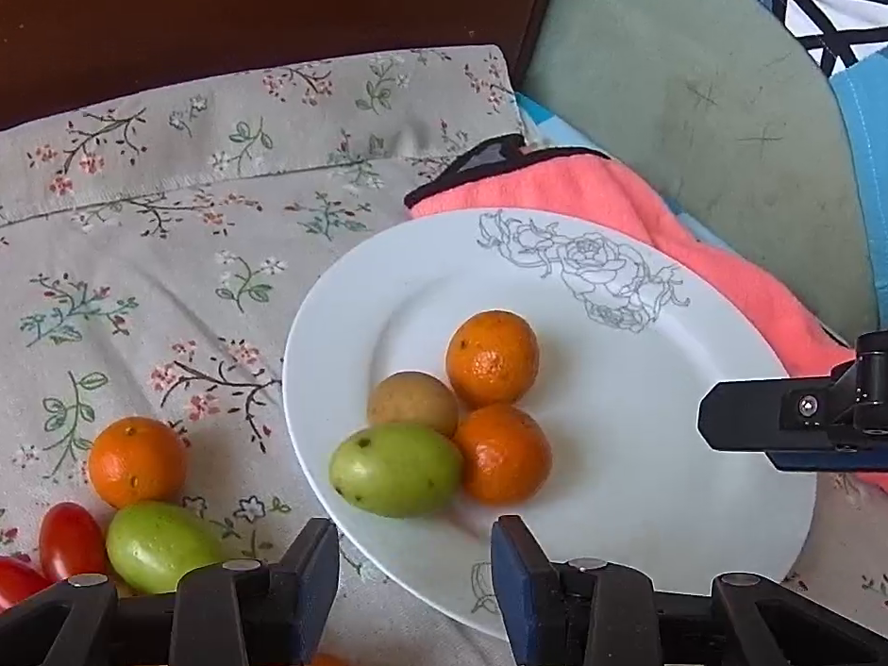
which way should the white plate @ (636, 337) move sideways to be horizontally centered in the image? one word please.
Answer: left
Using the white plate @ (636, 337) as the baseline, is the green fruit @ (384, 469) farther from the camera or closer to it?
Answer: closer
Would the green fruit @ (384, 469) be too wide for fingers opened to 0.01 metres? Yes or no?
Answer: yes
Given that the white plate @ (636, 337) won't move, must the orange @ (494, 349) go left or right to reach it?
Answer: right
